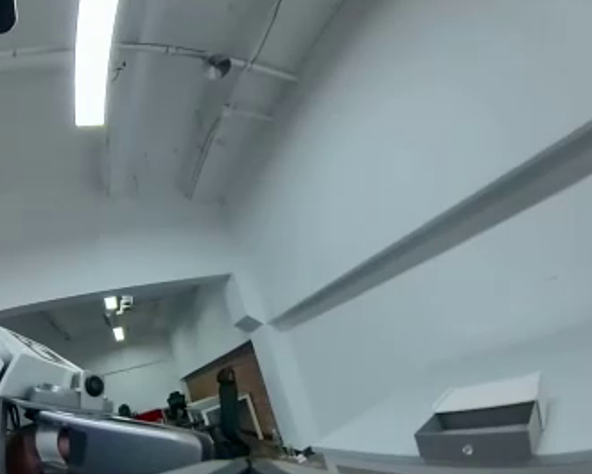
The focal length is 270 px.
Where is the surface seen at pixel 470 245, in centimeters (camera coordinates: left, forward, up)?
(-90.3, 134.6, 0.2)

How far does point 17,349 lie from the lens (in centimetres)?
10.6

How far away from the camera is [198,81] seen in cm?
203.6

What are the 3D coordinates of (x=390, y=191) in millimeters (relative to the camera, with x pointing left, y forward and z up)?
(-524, 1567, 267)

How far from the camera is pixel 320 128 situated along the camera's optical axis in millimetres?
1959

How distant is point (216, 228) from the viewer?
9.282ft

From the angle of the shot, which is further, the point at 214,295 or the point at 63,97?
the point at 214,295

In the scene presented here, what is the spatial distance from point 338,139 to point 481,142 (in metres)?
0.875

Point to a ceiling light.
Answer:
(103,24)

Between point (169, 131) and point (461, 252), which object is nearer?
point (461, 252)

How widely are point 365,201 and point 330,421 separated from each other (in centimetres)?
180.2

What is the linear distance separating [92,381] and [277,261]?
219.2cm

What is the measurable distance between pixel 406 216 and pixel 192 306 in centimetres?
377.1

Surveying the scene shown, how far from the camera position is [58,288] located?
5.594 ft

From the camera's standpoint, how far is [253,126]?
2.457 metres

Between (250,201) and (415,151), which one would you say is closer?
(415,151)

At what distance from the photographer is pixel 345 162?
1.801 meters

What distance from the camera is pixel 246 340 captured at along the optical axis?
9.709 ft
